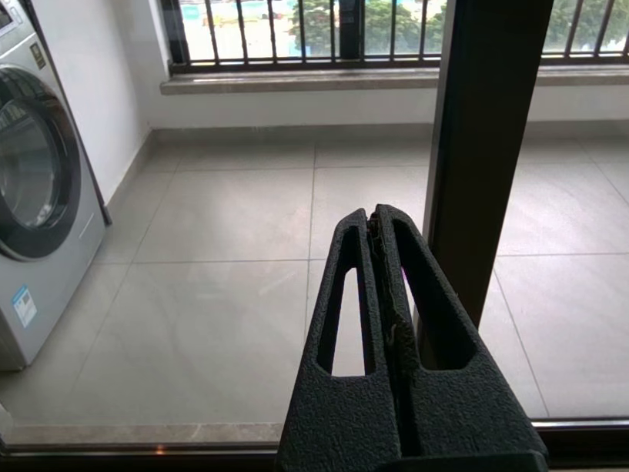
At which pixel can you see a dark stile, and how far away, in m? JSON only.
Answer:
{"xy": [492, 98], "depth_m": 0.523}

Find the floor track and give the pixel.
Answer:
[146,449]

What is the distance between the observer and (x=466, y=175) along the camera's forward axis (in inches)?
23.20

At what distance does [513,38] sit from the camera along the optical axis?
1.576 feet

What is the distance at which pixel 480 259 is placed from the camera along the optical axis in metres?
0.676

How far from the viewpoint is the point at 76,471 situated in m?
1.131

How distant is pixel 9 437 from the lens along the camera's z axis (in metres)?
1.245

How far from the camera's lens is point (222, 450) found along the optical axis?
3.569 feet
